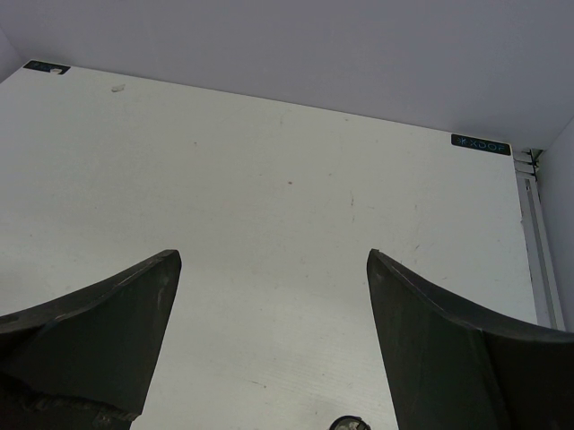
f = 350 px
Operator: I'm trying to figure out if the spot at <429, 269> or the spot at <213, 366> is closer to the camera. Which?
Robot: spot at <213, 366>
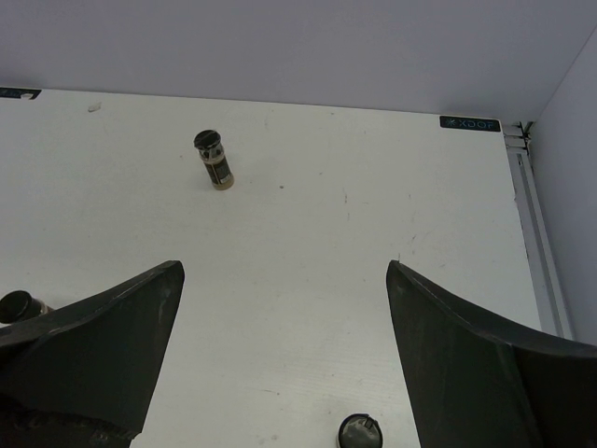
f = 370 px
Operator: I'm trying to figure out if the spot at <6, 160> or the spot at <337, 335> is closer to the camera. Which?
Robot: spot at <337, 335>
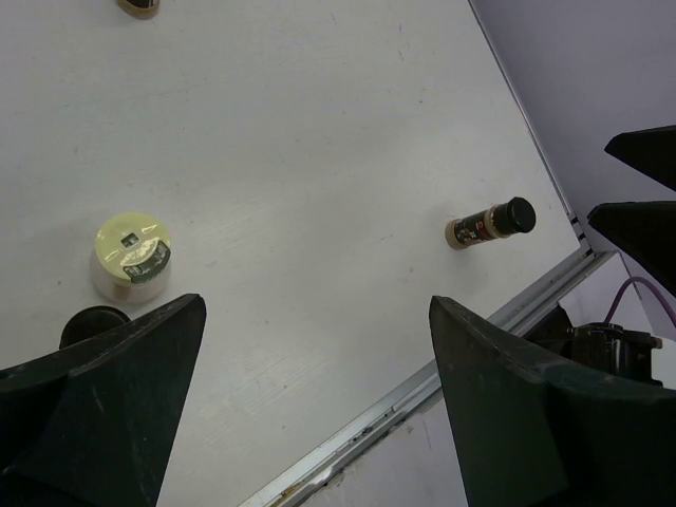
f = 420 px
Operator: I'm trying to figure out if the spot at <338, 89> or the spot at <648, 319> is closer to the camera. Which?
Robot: spot at <338, 89>
